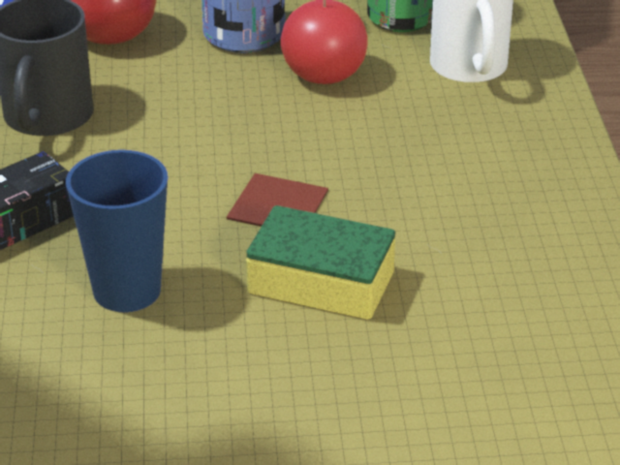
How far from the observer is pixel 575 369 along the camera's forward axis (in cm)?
106.0

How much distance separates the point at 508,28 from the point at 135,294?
0.428 metres

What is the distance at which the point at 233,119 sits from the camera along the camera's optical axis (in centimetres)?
130.0

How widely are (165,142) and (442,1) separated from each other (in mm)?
258

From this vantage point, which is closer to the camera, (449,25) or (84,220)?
(84,220)

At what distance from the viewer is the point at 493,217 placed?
1.194 meters

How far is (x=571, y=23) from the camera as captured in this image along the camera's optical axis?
2.961m

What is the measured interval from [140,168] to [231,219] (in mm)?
117

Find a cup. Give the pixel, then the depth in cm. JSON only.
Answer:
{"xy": [120, 231], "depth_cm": 105.4}

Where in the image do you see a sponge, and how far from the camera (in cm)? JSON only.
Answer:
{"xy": [321, 262], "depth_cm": 109.0}

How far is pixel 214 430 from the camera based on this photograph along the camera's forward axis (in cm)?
101.4

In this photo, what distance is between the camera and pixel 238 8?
1350 mm

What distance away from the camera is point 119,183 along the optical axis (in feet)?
3.621

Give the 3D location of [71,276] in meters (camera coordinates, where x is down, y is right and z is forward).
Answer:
(0.031, -0.170, 1.138)

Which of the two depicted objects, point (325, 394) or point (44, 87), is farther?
point (44, 87)

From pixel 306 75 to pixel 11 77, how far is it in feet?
0.790

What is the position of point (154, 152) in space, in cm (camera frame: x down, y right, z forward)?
(-6.3, -12.3, 126.2)

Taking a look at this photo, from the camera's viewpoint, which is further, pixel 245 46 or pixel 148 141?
pixel 245 46

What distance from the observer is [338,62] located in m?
1.306
